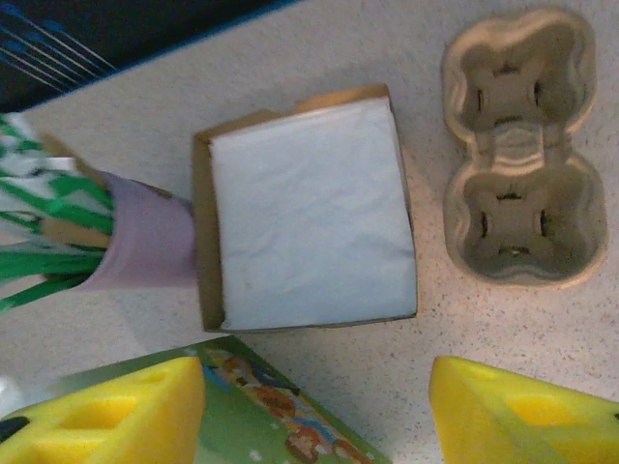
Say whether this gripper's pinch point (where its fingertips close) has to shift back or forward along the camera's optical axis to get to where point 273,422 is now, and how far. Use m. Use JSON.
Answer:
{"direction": "forward", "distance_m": 0.218}

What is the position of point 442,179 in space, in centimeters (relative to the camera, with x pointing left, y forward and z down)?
(-12.8, 36.9, -5.5)

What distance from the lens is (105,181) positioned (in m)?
0.300

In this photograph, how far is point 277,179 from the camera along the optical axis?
39.3 centimetres

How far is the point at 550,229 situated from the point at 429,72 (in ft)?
0.644

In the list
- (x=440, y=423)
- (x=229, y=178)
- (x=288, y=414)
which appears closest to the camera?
(x=440, y=423)

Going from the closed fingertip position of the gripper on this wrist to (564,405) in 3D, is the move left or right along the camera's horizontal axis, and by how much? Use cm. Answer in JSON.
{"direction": "right", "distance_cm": 4.4}

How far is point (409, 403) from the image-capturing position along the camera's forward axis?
0.356m

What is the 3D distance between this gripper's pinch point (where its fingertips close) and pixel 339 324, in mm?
245

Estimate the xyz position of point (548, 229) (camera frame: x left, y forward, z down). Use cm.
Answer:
(-19.1, 30.1, -0.5)

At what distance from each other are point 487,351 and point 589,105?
21.3cm

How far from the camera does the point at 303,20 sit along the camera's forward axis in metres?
0.444

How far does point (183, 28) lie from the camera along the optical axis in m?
0.500

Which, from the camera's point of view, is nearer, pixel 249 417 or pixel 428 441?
pixel 249 417

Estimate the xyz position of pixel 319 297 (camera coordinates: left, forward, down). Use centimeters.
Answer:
(-0.8, 35.7, 5.8)

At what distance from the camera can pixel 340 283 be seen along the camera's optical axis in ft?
1.153

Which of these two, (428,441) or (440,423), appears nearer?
(440,423)

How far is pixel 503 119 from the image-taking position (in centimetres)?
32.4

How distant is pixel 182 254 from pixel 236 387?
139 millimetres

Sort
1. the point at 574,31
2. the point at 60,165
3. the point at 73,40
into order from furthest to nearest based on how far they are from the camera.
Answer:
the point at 73,40, the point at 574,31, the point at 60,165

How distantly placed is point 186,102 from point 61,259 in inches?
10.71

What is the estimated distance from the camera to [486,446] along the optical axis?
0.065m

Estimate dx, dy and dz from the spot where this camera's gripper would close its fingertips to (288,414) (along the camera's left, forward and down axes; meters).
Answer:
(0.021, 0.247, 0.126)

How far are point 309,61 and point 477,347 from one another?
0.351 metres

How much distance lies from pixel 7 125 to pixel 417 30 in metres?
0.377

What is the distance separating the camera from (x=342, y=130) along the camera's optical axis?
0.372 meters

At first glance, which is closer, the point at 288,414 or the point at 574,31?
the point at 574,31
